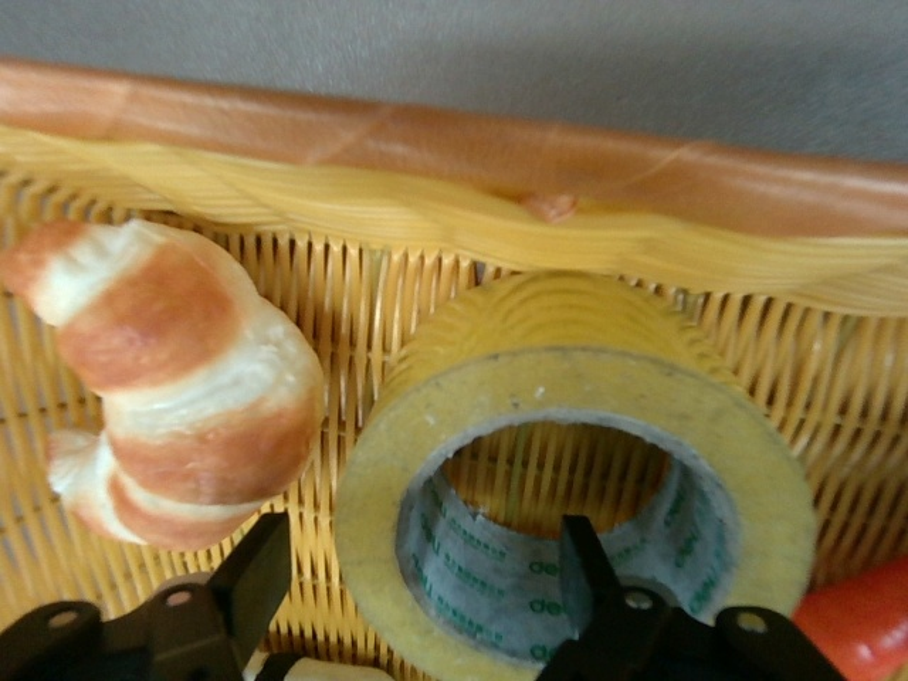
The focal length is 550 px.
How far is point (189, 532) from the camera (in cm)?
14.3
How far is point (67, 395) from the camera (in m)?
0.161
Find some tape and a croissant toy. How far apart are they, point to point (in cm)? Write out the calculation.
Tape: pixel (568, 376), depth: about 10.5 cm
Croissant toy: pixel (170, 383), depth: about 11.8 cm
Gap across the image: about 8.3 cm
Depth gap = 11.8 - 10.5 = 1.3 cm
Distance = sqrt(gap across the image^2 + depth gap^2) = sqrt(8.3^2 + 1.3^2) = 8.4 cm
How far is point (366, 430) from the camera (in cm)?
11.9
